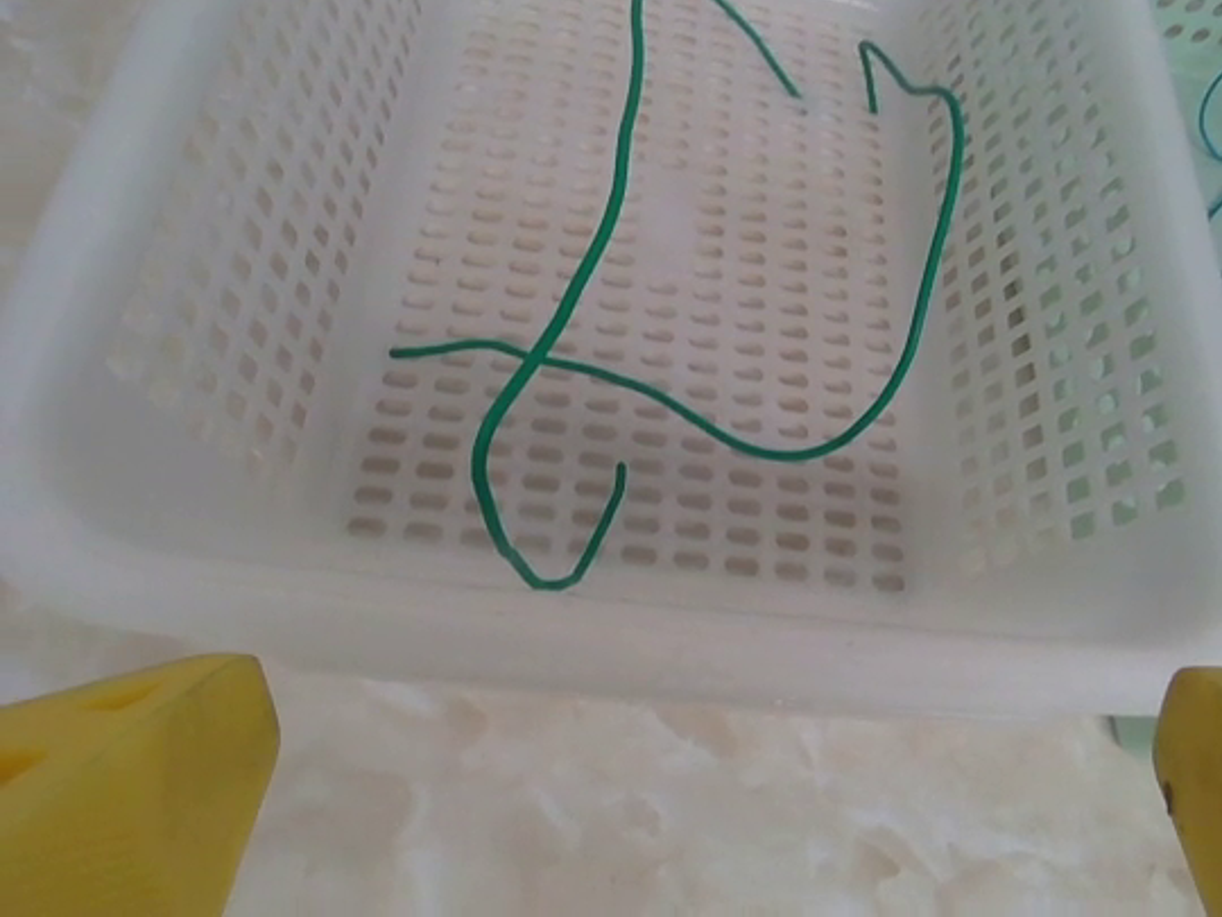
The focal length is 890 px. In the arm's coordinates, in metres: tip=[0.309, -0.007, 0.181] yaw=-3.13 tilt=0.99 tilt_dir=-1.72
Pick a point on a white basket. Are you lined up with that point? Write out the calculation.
White basket: at (345, 159)
Spot straight below the gripper: (565, 809)
Gap right in the image ≈ -0.088 m
Gap up in the image ≈ 0.180 m
Image right, in the arm's axes = (cos(yaw), sin(yaw)) = (cos(-3.13), sin(-3.13)) = (-1.000, -0.012)
Image up, in the arm's axes = (-sin(yaw), cos(yaw)) = (0.012, -1.000)
Move = gap right × image right + gap up × image up = -0.088 × (-1.000, -0.012) + 0.180 × (0.012, -1.000) = (0.090, -0.179) m
New position = tip + move = (0.309, -0.007) + (0.090, -0.179) = (0.399, -0.186) m
Distance to move = √(0.090² + (-0.179)²) = 0.200 m
Lined up (within 0.02 m)? 0.200 ≥ 0.02, so no
